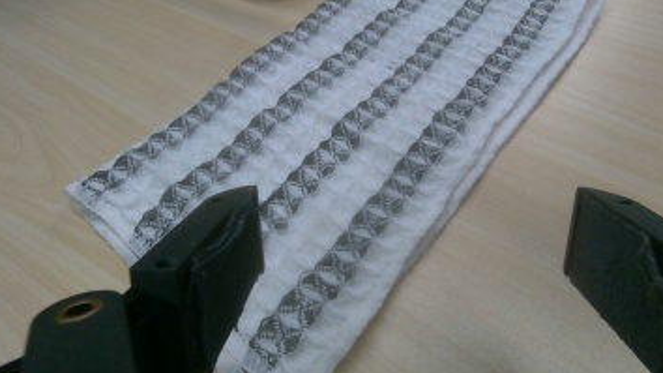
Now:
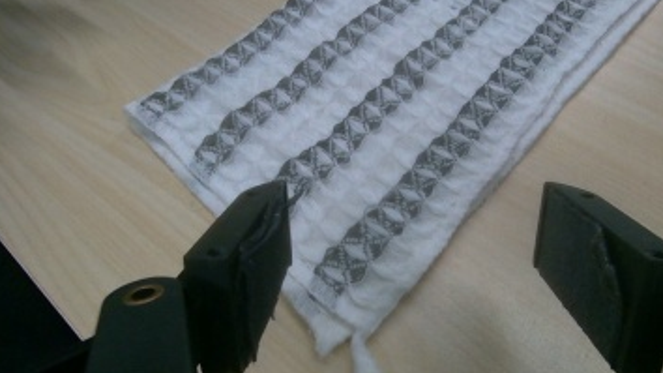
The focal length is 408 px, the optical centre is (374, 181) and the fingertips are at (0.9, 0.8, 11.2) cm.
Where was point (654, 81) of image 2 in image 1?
[581, 124]
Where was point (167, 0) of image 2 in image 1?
[118, 79]
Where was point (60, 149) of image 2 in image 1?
out of view
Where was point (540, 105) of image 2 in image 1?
[472, 156]
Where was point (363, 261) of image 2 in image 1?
[297, 329]
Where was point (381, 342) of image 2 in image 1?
out of view
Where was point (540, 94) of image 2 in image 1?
[471, 145]
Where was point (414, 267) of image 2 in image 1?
[348, 331]
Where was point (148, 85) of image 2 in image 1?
[94, 163]
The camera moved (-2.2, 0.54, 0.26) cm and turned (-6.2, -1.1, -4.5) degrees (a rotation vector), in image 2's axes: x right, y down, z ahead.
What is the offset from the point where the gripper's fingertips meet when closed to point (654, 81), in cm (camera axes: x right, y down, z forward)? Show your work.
Same point in image 1: (581, 124)
Lens distortion: small
With the camera's turn undone = (581, 124) rotated by (6.2, 1.1, 4.5) degrees = (601, 95)
Shift in x = 601 - 654 = -53 px
Pixels from centre = 601 - 374 = 227 px
Depth = (focal length * move right - pixels from centre * move ahead) / shift = (408 * (-2.2) - 227 * 0.26) / (-53) = (-897.6 - 59.02) / (-53) = -956.62 / (-53) = 18.0 cm
Right of the camera ~ 12.5 cm
Down from the camera ~ -4.5 cm
From the fingertips = (right, down, depth) - fingertips = (12.5, -4.5, 18.0) - (0.9, 0.8, 11.2) = (11.6, -5.3, 6.8) cm
Between the fingers? no
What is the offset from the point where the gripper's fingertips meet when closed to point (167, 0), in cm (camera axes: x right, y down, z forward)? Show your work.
Same point in image 1: (118, 79)
Lens distortion: small
With the camera's turn undone = (118, 79) rotated by (6.2, 1.1, 4.5) degrees = (130, 12)
Shift in x = 130 - 167 = -37 px
Pixels from centre = 130 - 374 = -244 px
Depth = (focal length * move right - pixels from centre * move ahead) / shift = (408 * (-2.2) - (-244) * 0.26) / (-37) = (-897.6 - (-63.44)) / (-37) = -834.16 / (-37) = 22.5 cm
Right of the camera ~ -11.5 cm
Down from the camera ~ -10.1 cm
From the fingertips = (right, down, depth) - fingertips = (-11.5, -10.1, 22.5) - (0.9, 0.8, 11.2) = (-12.4, -10.9, 11.3) cm
Between the fingers? no
